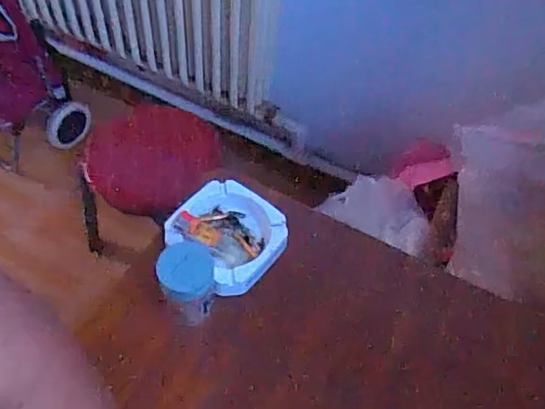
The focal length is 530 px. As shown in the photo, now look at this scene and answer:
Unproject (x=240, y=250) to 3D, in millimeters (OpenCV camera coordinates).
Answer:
(-33, 47, 549)

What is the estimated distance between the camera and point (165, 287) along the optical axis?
1.490 feet

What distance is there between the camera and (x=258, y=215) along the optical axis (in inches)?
22.11

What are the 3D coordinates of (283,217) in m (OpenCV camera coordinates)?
(0.012, 0.013, 0.555)

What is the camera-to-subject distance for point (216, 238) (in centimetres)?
54.3

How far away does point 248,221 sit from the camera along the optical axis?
56.5 centimetres

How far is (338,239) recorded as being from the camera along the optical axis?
57.9 centimetres

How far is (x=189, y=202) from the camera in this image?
564mm

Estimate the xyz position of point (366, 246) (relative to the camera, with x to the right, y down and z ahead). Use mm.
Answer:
(101, 46, 576)

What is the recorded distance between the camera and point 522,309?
0.531m

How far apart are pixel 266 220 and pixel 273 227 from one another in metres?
0.012

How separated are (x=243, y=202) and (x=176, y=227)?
0.077m

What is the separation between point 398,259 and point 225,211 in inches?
7.51

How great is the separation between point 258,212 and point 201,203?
0.203 ft

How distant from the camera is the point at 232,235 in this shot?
1.831 ft

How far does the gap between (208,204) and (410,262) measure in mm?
223

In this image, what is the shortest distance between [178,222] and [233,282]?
0.083m

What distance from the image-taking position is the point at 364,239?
1.911 feet
